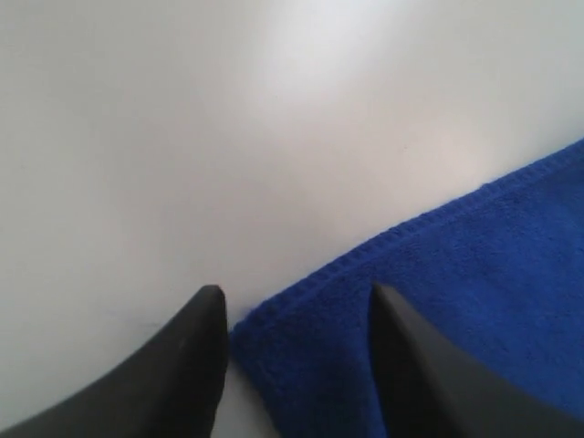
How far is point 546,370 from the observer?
153 millimetres

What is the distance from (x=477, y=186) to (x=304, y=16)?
0.108 m

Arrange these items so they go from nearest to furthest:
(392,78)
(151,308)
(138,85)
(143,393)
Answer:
(143,393) < (151,308) < (138,85) < (392,78)

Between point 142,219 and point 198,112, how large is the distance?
1.86 inches

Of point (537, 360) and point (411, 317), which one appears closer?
point (411, 317)

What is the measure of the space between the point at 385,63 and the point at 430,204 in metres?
0.074

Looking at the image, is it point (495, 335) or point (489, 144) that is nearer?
point (495, 335)

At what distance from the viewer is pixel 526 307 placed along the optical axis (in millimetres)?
161

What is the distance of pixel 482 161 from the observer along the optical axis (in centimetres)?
19.5

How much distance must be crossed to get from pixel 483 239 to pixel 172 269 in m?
0.112

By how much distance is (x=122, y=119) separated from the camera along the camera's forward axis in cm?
15.9

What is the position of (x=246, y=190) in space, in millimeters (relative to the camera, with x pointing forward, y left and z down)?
(162, 16, -3)

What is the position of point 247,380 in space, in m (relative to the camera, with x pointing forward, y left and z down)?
(0.135, 0.013, 0.054)

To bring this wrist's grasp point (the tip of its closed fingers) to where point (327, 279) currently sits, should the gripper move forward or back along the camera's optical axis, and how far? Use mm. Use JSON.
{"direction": "forward", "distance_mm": 27}

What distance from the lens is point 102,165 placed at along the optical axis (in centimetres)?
15.0

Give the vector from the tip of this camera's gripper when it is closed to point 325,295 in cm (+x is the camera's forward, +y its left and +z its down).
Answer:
(2.5, -1.0, -0.1)

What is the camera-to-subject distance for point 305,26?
205mm

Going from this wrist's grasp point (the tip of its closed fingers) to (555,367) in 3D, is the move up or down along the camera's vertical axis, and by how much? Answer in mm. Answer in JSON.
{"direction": "down", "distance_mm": 25}

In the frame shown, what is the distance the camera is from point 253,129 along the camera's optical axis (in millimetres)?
174

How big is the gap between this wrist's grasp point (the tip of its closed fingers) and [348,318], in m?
0.030

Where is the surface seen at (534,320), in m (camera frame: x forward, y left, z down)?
(0.159, -0.086, 0.043)

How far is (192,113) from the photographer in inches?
6.65

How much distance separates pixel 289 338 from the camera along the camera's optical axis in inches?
5.37

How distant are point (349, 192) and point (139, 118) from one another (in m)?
0.082

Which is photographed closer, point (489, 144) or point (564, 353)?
point (564, 353)

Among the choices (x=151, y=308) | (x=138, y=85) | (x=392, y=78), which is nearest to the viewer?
(x=151, y=308)

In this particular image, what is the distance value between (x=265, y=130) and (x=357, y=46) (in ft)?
0.226
